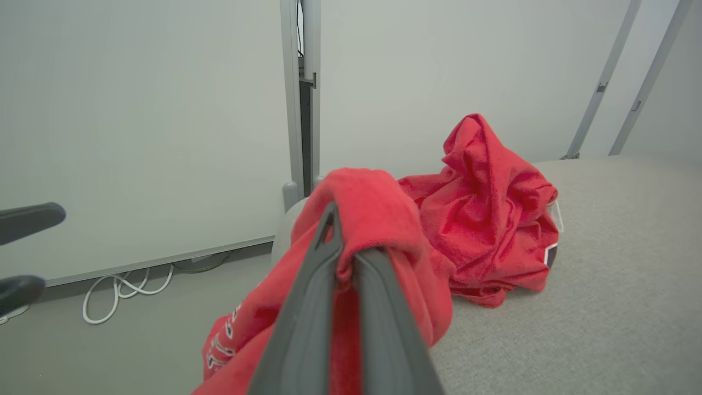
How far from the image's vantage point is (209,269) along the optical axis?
739mm

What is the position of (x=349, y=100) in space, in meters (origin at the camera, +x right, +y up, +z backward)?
(0.000, 0.229, -0.646)

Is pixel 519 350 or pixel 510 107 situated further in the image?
pixel 510 107

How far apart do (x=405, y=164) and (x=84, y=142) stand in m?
0.741

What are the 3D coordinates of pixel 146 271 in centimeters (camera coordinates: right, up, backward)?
(-54.6, -20.4, -71.1)

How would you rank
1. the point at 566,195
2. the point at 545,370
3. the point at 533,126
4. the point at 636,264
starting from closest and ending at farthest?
1. the point at 545,370
2. the point at 636,264
3. the point at 566,195
4. the point at 533,126

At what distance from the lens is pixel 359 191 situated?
3.40 inches

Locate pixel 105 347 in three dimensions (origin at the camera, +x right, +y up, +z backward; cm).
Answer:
(-51.2, -31.9, -53.7)

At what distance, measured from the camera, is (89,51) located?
0.428 m

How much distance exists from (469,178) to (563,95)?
0.972m

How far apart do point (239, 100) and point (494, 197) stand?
1.719 feet

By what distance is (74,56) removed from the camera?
1.387 ft

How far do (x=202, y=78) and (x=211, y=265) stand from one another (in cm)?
49.1

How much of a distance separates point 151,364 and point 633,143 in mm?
1606

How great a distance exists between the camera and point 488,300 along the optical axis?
0.230m

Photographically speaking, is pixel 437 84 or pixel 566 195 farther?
pixel 437 84

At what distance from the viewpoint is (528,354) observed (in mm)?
195

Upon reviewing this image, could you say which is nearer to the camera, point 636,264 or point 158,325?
point 636,264

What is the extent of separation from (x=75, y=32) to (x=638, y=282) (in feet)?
2.732

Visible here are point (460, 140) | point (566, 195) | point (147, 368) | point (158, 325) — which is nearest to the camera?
point (460, 140)

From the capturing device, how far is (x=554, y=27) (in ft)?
2.447

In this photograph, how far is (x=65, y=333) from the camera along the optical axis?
555 millimetres

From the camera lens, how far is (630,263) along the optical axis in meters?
0.277
